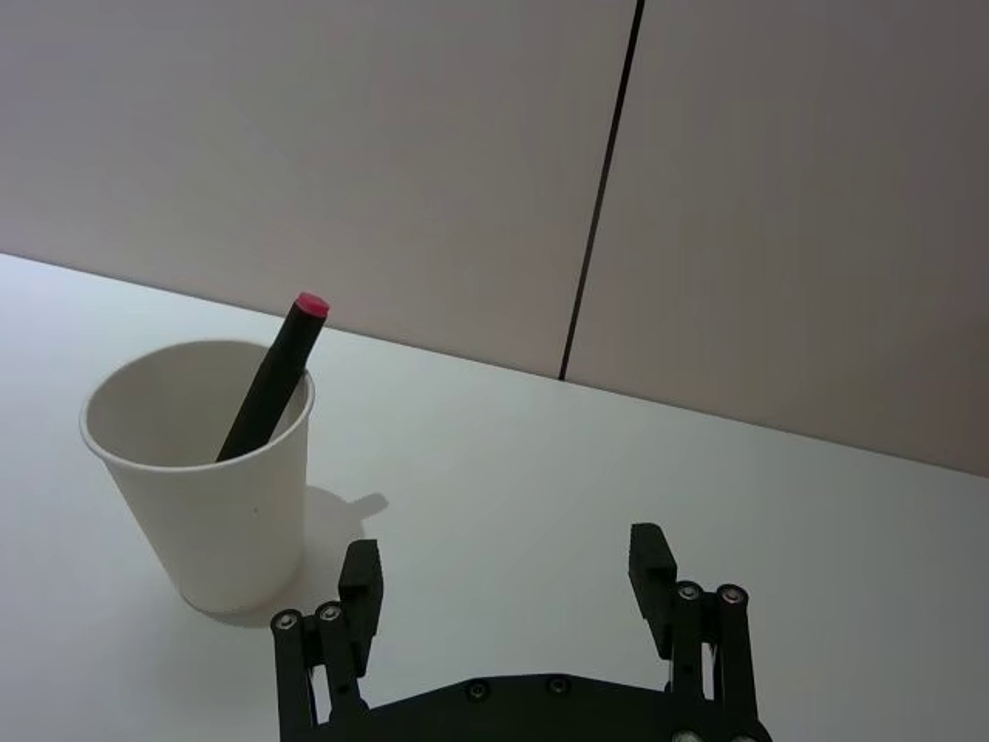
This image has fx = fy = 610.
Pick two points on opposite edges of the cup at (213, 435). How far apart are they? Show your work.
Actual size ≈ 13.1 cm
Edges: (161, 350), (296, 568)
Apparent size = √((296 - 161)² + (568 - 350)²) = 256 px
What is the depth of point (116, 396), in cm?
26.9
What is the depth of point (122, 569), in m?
0.32
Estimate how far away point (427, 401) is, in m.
0.46
